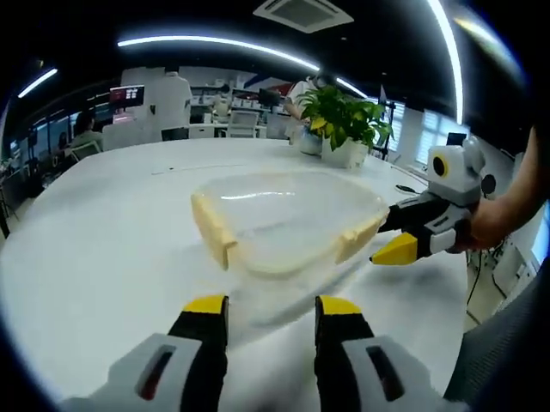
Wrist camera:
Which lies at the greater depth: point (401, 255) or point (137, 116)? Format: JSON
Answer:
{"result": "point (137, 116)"}
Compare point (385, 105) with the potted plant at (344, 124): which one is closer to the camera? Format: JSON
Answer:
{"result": "potted plant at (344, 124)"}
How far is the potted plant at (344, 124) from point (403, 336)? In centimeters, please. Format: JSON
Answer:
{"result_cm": 62.9}
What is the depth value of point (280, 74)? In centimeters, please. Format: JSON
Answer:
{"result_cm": 478.4}
